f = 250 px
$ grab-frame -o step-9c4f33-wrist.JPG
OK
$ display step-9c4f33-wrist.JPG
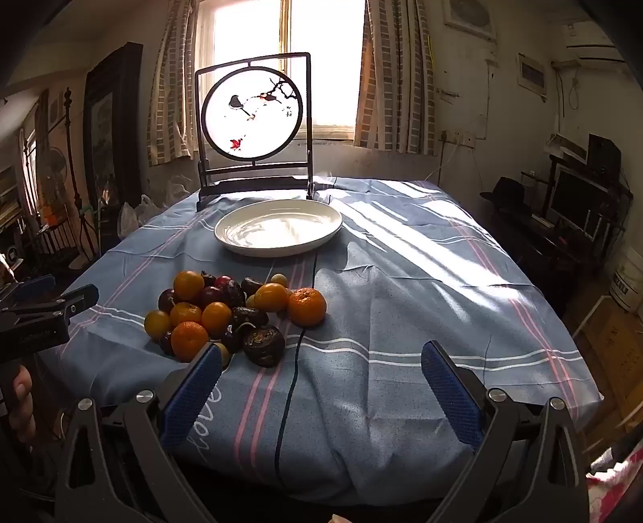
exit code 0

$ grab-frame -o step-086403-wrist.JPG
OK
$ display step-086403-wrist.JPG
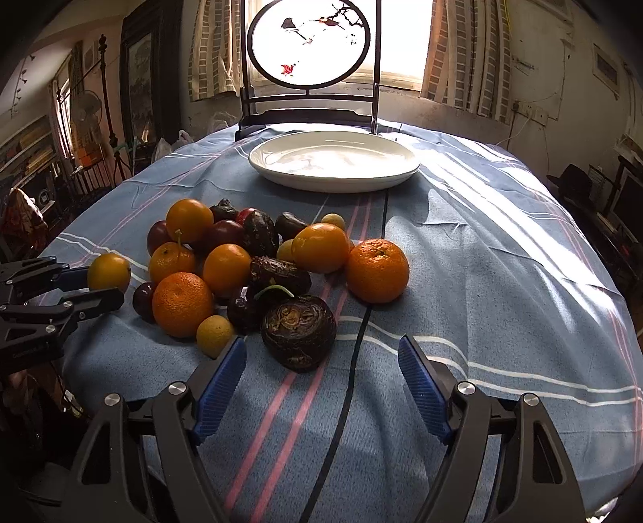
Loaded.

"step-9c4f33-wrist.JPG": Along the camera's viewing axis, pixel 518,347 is 227 mm out.
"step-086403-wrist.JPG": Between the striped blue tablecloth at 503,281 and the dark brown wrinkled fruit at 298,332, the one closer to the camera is the dark brown wrinkled fruit.
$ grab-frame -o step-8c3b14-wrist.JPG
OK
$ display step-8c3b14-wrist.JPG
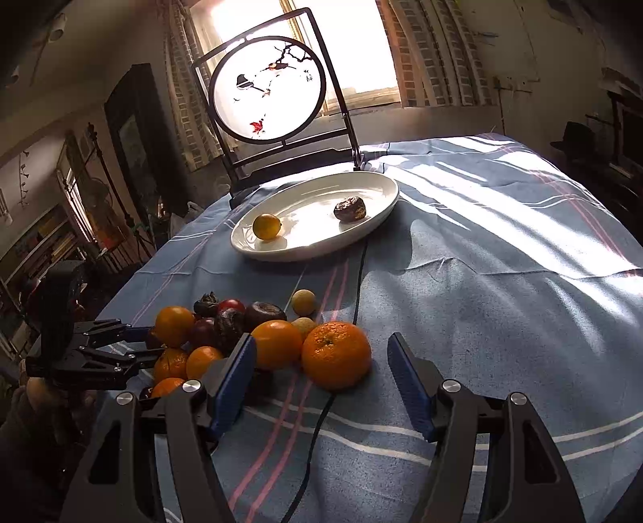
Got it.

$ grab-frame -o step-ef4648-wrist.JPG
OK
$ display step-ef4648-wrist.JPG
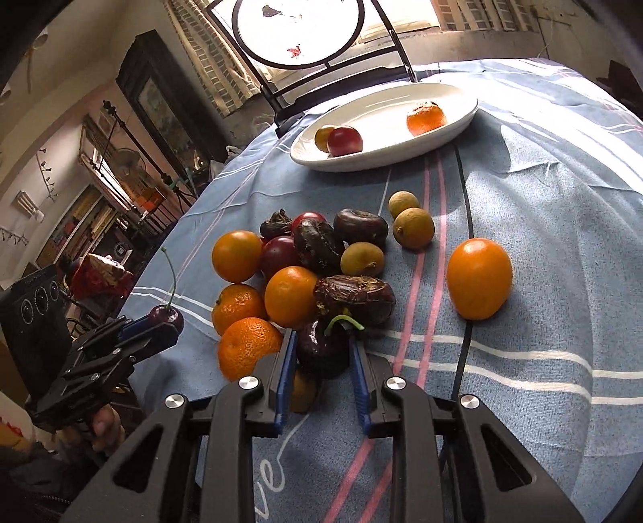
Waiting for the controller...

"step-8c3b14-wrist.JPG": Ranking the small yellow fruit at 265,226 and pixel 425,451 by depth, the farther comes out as the small yellow fruit at 265,226.
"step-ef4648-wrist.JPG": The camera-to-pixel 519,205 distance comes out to 124 mm.
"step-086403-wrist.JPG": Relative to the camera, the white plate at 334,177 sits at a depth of 252 mm.
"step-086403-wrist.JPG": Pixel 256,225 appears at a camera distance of 183 mm.
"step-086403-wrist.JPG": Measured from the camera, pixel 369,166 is 356 mm away.
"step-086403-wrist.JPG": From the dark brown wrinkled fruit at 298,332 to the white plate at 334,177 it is 183 mm.
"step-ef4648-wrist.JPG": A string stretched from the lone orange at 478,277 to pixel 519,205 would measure 87 mm.
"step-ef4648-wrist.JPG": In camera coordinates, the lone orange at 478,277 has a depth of 92 mm.
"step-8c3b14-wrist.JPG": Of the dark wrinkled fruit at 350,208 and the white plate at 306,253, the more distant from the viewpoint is the dark wrinkled fruit.
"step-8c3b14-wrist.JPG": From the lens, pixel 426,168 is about 449 mm away.
